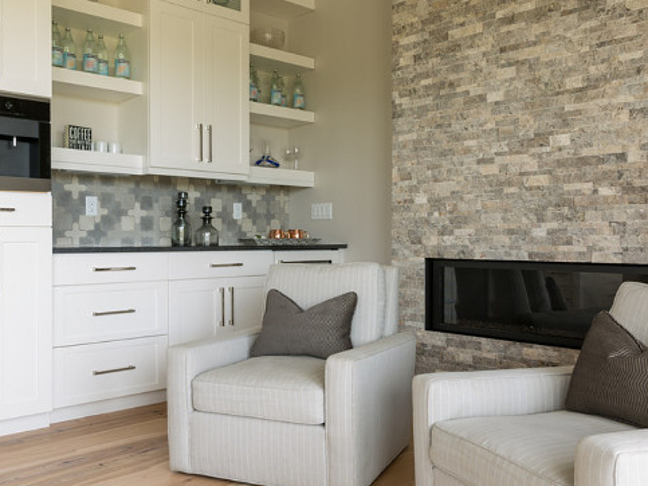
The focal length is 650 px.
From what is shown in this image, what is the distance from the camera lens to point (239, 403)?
2.39 metres

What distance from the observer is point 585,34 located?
3.01m

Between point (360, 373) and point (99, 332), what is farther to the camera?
point (99, 332)

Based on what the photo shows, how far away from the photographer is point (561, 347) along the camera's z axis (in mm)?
3173

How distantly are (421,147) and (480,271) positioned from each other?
781 millimetres

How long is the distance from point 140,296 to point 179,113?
111 centimetres

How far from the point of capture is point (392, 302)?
2.83 metres

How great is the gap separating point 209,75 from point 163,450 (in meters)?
2.25

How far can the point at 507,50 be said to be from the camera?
331cm

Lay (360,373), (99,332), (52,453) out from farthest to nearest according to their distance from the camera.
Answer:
(99,332) → (52,453) → (360,373)

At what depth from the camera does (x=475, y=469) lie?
1691 millimetres

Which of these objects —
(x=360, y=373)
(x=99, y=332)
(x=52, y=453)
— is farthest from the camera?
(x=99, y=332)

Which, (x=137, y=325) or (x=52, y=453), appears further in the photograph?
(x=137, y=325)

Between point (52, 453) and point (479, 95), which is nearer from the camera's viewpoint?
point (52, 453)

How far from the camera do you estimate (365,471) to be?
2.31 metres

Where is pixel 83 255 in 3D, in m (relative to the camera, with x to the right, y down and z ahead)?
(-1.20, 0.06, 3.29)

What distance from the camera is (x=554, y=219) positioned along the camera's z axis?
3.13 m

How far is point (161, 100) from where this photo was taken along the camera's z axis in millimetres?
3788

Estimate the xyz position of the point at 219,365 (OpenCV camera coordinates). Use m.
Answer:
(-0.42, 0.50, 2.66)

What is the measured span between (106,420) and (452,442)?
7.08ft

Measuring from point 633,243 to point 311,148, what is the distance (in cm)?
249

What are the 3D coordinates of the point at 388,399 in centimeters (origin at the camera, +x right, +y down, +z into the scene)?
(24, 59, 247)

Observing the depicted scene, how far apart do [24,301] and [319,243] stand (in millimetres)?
1983
